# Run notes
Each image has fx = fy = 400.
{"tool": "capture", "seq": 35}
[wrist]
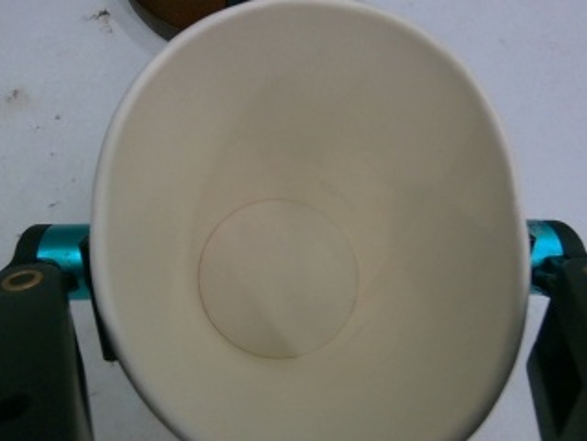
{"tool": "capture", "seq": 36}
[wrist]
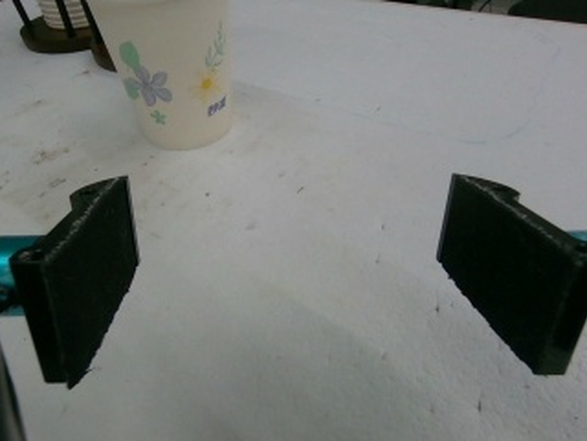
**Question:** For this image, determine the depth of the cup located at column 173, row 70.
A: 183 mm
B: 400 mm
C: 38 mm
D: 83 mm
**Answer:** A

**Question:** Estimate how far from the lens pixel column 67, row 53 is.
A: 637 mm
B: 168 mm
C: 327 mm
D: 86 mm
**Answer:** C

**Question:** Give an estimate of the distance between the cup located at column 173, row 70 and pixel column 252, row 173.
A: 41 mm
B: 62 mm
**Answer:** B

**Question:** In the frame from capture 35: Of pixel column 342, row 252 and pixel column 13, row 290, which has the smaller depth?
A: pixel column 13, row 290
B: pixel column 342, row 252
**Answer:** A

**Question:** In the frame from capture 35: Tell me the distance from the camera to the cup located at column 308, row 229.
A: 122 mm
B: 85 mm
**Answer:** A

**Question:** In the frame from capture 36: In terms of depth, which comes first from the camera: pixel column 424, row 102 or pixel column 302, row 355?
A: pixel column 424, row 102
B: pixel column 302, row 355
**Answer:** B

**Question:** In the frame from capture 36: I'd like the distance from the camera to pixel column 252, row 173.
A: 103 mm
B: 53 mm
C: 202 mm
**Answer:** C

